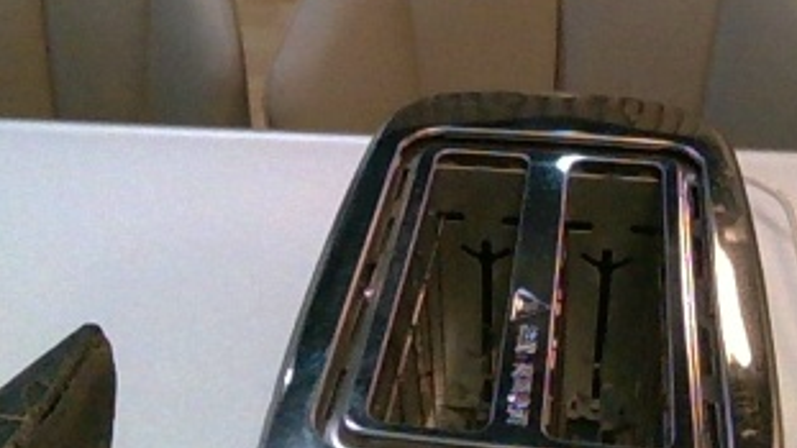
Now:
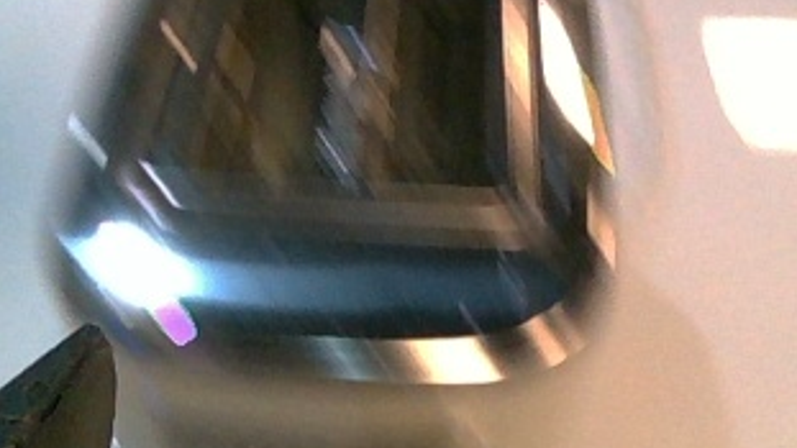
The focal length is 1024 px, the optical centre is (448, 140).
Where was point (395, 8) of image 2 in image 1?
[571, 262]
